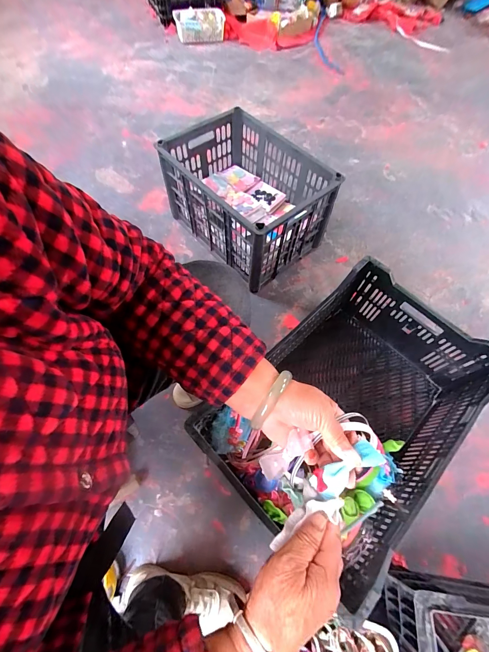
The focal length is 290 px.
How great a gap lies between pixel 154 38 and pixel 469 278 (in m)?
2.531

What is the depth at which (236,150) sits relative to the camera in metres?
1.095

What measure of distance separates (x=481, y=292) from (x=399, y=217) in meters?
0.398

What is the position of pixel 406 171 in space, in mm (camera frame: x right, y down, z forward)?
(680, -648, 1216)

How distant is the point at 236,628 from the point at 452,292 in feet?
3.596

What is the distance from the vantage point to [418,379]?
82.1 centimetres

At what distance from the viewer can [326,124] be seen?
151.6cm

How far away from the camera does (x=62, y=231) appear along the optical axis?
0.213 metres

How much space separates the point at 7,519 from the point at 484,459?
0.971 m

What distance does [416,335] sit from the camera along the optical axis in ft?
2.523

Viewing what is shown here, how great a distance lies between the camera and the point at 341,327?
36.24 inches

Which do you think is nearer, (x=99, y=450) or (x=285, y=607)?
(x=285, y=607)

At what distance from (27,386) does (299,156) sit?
947mm

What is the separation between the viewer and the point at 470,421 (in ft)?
1.917

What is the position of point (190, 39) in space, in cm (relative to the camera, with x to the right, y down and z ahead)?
(-38.8, -206.2, 208.4)

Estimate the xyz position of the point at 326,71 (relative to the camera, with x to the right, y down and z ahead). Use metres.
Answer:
(0.448, -1.389, 1.580)

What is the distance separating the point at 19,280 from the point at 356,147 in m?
1.520

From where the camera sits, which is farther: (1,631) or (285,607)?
(285,607)

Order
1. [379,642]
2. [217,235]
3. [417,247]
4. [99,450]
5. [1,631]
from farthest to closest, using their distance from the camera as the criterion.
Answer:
[417,247]
[217,235]
[379,642]
[99,450]
[1,631]

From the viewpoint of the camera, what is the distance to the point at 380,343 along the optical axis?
87.7 centimetres

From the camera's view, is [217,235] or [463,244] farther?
[463,244]

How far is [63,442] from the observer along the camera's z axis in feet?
0.681

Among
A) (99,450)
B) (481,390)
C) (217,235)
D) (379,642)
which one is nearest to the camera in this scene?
(99,450)
